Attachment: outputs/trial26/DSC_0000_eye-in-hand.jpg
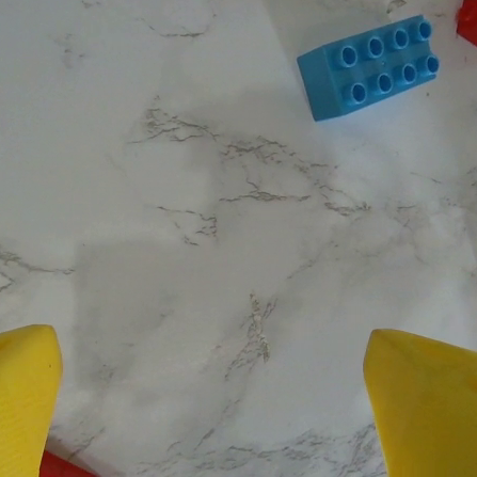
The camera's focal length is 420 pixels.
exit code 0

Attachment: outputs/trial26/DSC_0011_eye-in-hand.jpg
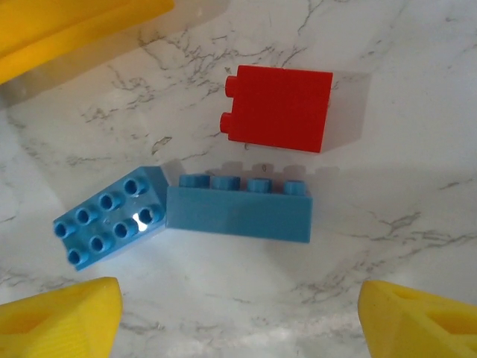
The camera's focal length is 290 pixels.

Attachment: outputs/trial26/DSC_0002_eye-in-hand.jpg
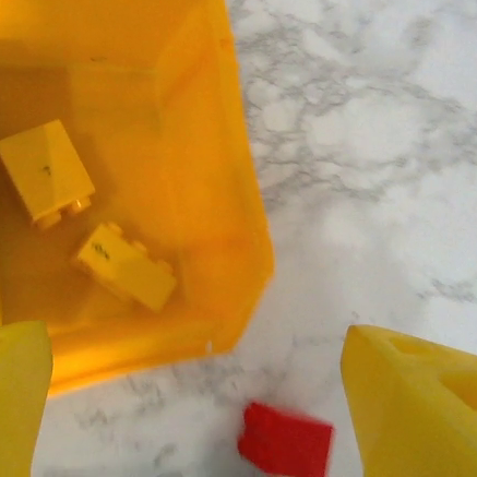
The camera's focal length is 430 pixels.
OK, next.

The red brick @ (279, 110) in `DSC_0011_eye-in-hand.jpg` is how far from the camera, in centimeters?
11.8cm
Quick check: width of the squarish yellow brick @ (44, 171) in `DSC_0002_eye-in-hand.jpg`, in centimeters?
3.2cm
